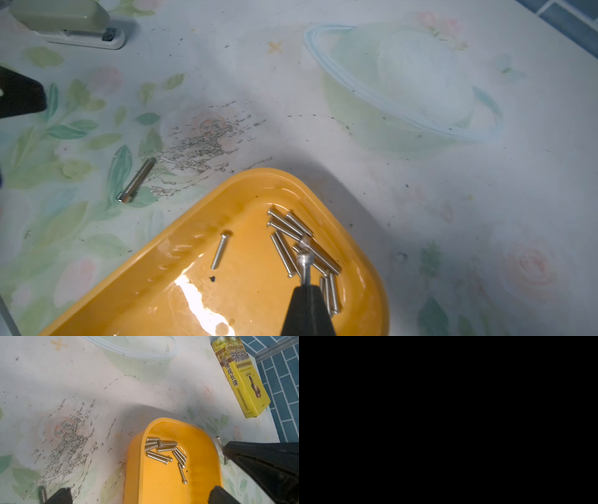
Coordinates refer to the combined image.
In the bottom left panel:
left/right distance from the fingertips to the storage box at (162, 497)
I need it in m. right: 0.039
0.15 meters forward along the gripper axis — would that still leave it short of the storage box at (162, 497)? No.
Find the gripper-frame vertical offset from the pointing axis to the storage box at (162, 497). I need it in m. down: 0.159
